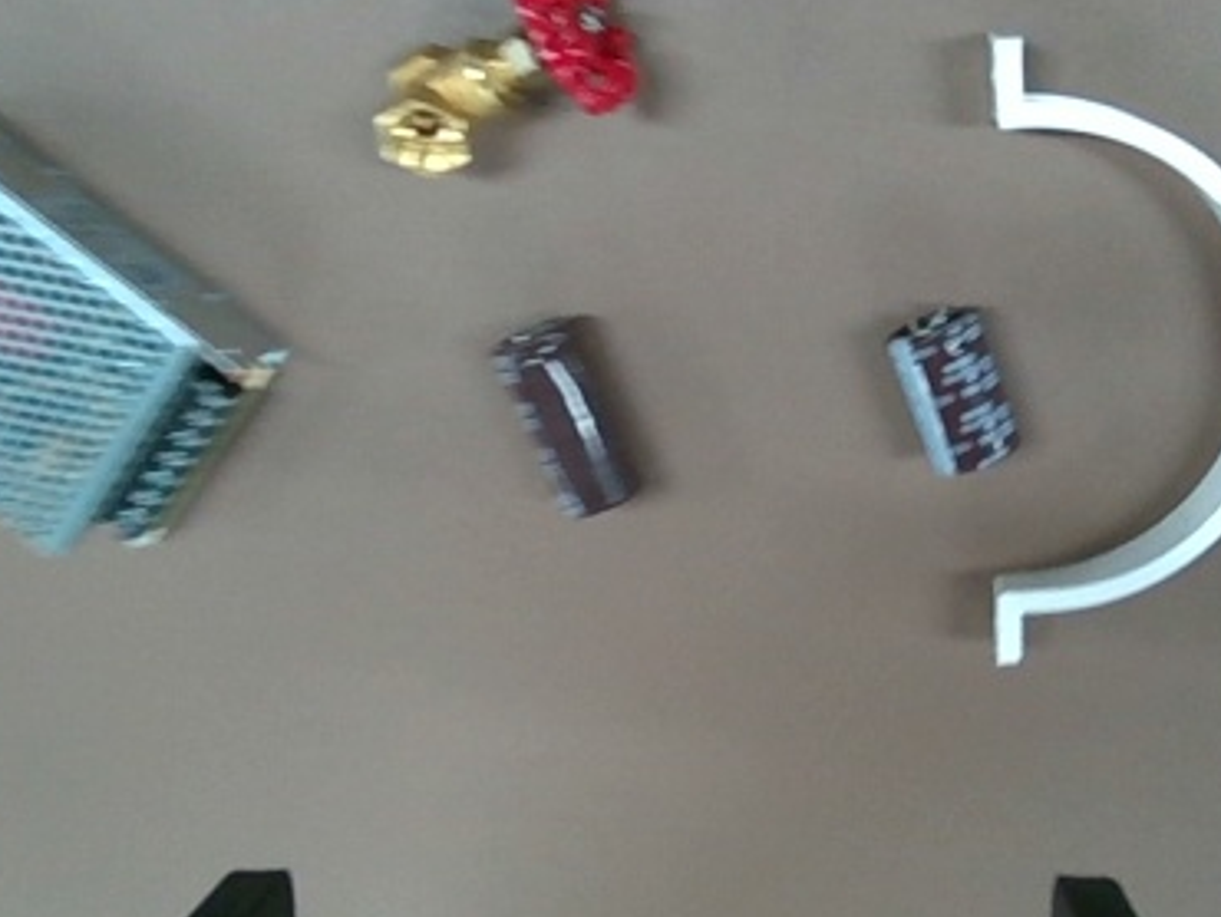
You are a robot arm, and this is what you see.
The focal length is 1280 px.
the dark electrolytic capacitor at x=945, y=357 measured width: 3 cm
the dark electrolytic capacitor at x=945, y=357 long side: 5 cm
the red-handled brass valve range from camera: 35 cm
